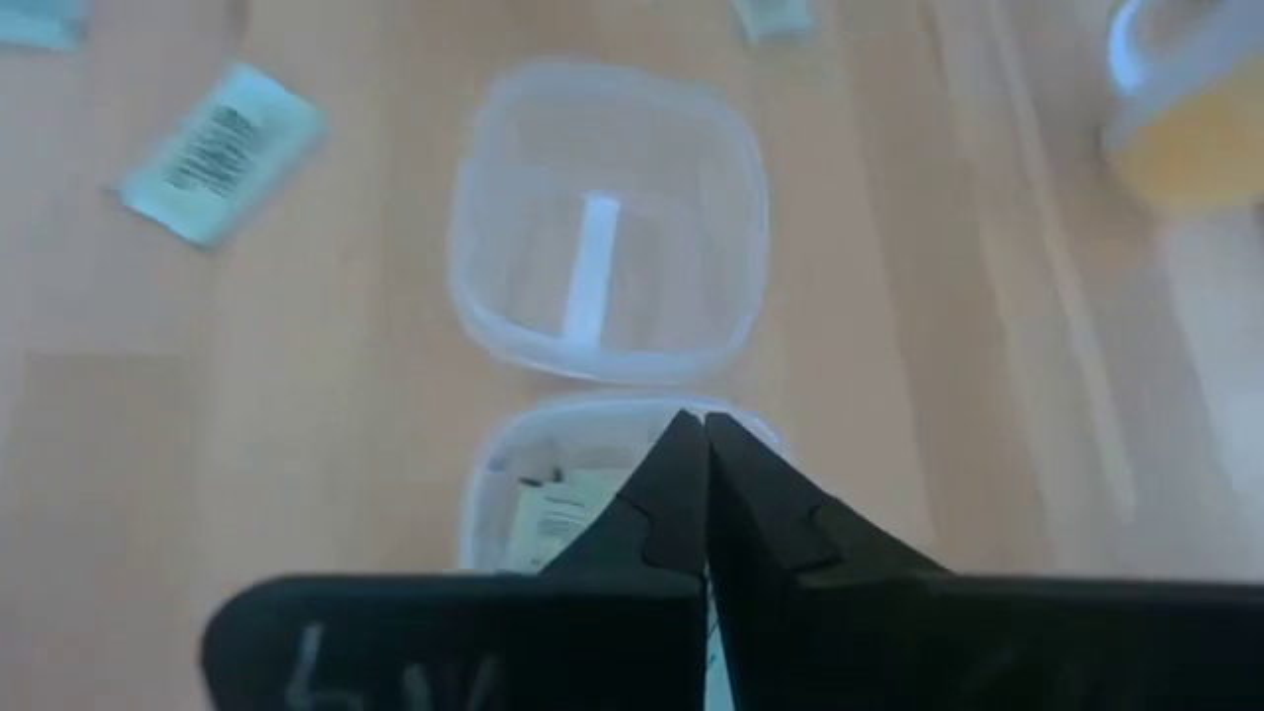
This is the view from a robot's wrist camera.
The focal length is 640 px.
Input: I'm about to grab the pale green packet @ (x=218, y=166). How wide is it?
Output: approximately 0.039 m
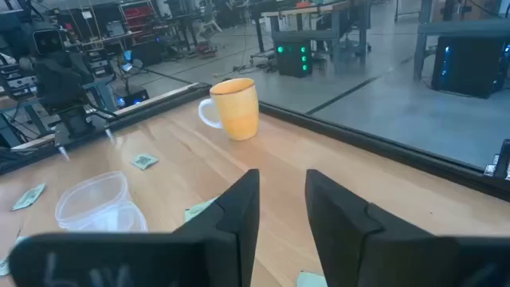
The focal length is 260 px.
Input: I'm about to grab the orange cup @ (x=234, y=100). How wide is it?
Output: approximately 0.118 m
